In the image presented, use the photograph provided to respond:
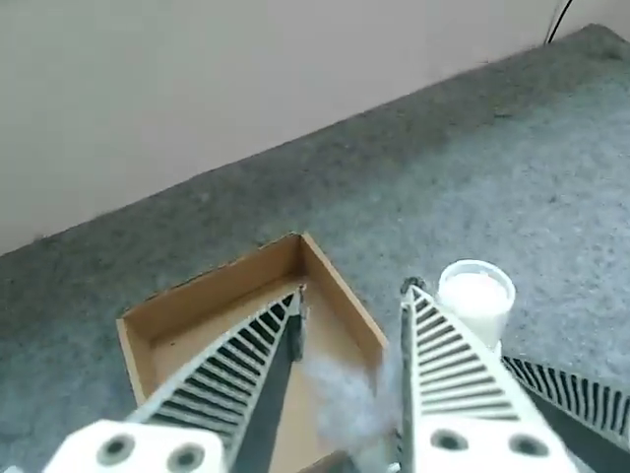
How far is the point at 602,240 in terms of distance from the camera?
14.50 inches

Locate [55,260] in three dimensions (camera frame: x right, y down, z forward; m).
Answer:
(-0.236, 0.023, 0.407)

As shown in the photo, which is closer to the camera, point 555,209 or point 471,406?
point 471,406

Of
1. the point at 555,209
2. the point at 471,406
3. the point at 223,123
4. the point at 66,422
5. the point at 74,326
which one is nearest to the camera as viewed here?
the point at 471,406

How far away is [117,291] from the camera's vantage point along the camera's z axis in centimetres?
37.8

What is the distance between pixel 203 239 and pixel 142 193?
0.094 m

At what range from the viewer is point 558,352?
1.012 ft

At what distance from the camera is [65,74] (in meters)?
0.352

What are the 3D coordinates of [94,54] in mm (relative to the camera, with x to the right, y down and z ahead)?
(-173, -143, 353)

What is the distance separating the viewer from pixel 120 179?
0.430 m

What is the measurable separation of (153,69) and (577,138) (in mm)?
415

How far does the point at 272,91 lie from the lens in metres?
0.447

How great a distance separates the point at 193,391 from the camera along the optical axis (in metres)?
0.092

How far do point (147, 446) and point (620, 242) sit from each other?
404 millimetres

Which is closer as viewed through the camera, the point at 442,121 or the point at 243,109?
the point at 243,109

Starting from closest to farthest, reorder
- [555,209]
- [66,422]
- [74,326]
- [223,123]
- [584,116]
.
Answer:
[66,422], [74,326], [555,209], [223,123], [584,116]

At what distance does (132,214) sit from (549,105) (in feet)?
1.516

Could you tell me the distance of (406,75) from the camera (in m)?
0.516

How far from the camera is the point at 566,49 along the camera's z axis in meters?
0.573

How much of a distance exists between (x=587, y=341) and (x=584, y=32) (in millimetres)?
485

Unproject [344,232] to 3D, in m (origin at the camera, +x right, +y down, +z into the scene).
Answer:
(0.027, -0.003, 0.400)

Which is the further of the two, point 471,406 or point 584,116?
point 584,116

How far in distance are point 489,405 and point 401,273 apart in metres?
0.284
